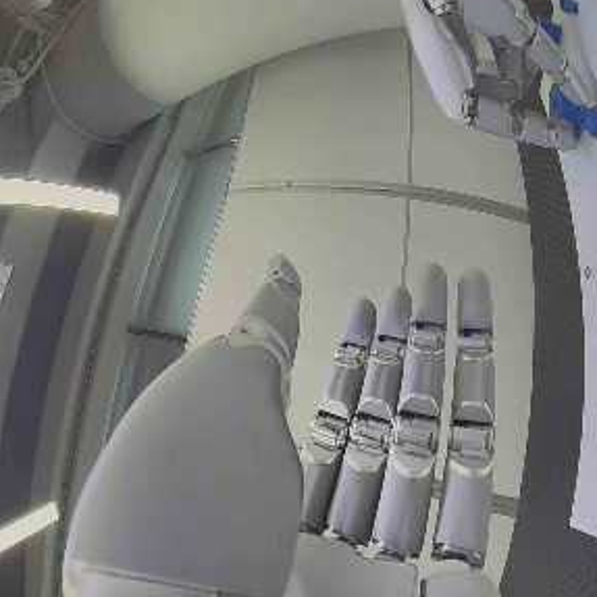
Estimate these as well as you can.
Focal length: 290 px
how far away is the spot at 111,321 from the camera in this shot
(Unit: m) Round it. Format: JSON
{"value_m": 1.7}
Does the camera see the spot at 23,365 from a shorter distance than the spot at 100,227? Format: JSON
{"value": true}
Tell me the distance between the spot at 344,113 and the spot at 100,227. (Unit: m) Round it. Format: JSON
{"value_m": 1.7}
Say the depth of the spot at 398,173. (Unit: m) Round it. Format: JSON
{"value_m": 1.1}
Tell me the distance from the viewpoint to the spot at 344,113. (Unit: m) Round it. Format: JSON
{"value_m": 1.3}
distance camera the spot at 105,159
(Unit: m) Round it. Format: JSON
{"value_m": 2.2}
